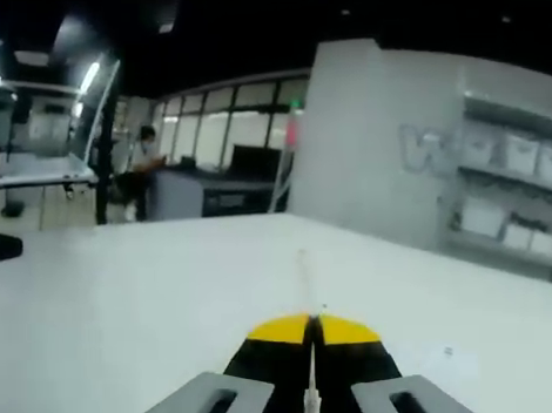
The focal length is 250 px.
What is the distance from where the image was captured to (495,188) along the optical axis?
4.908ft

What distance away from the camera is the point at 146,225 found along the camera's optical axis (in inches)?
24.63

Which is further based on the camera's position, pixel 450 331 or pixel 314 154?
pixel 314 154

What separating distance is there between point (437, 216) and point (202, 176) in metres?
2.27

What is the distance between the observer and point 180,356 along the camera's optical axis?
0.725ft

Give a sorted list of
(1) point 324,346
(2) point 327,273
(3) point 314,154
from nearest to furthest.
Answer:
(1) point 324,346
(2) point 327,273
(3) point 314,154

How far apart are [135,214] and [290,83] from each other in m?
2.87

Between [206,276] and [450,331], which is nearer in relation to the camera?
[450,331]

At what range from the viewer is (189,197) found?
86.22 inches

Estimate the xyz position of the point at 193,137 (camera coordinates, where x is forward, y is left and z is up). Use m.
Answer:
(4.823, 1.736, 1.397)

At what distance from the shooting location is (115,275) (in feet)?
1.13

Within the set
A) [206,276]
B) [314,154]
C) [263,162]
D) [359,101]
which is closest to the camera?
[206,276]

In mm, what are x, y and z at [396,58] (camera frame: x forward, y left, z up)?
(2134, -1271, 1637)

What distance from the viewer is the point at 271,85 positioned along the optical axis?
12.245 ft

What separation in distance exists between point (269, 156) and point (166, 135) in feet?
11.73

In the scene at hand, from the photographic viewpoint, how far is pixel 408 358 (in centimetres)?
24.2

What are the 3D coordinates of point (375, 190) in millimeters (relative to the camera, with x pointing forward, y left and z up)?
(2324, -978, 155)

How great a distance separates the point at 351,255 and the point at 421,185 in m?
1.80

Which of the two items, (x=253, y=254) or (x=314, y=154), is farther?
(x=314, y=154)

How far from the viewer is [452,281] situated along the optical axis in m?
0.51

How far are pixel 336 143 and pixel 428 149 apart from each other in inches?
38.91

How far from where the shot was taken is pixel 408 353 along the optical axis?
0.25 m

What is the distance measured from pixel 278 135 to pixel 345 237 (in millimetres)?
3043
